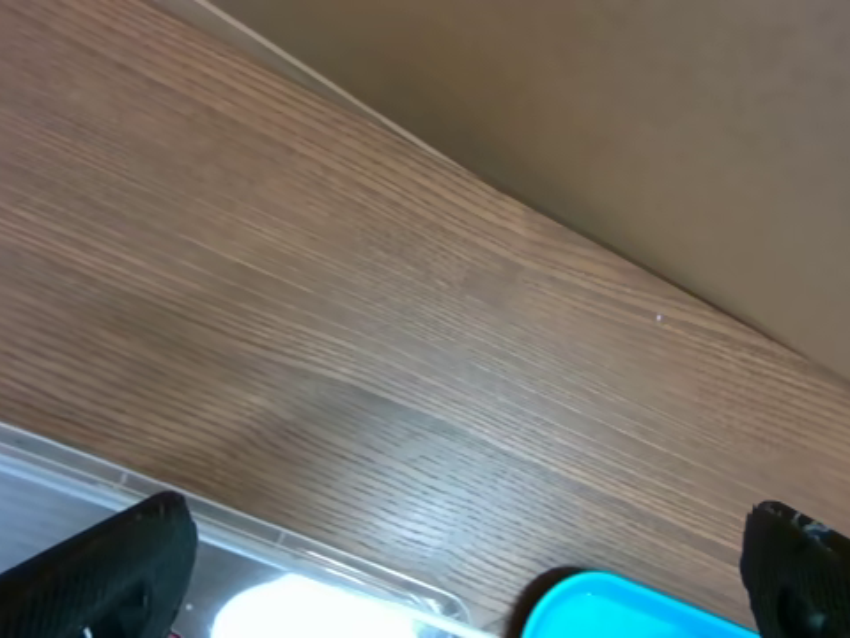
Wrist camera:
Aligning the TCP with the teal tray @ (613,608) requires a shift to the right.
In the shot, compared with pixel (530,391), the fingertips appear lower.
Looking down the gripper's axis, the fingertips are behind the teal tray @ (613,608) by 16.8 cm.
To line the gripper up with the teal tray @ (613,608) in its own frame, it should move 8.8 cm right and 24.3 cm down.
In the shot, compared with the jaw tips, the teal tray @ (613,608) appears lower.
